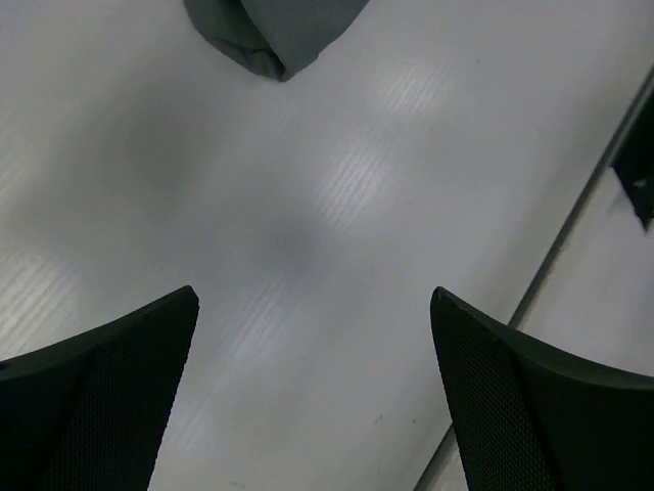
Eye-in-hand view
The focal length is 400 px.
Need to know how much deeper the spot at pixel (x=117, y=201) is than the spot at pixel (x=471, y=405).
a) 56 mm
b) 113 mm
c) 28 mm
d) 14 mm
b)
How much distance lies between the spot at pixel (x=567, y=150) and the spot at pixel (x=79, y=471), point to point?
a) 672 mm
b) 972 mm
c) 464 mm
c)
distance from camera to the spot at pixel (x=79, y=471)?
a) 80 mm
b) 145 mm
a)
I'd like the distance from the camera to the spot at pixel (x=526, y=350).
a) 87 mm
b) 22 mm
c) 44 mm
a)
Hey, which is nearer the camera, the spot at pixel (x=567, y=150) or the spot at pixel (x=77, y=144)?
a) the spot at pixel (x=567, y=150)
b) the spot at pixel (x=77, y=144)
b)
